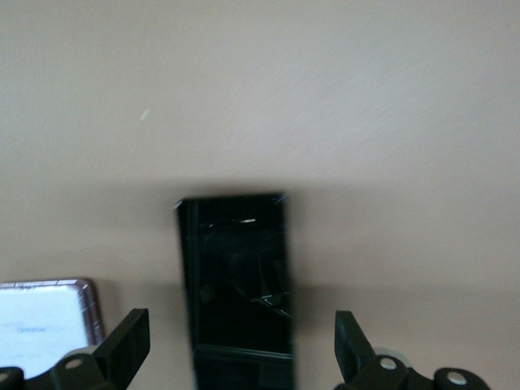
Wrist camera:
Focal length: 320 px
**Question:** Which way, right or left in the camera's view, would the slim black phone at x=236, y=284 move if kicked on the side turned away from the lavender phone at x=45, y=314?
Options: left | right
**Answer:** left

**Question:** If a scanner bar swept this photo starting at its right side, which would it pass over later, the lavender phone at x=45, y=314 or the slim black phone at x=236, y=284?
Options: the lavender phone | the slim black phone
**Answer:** the lavender phone

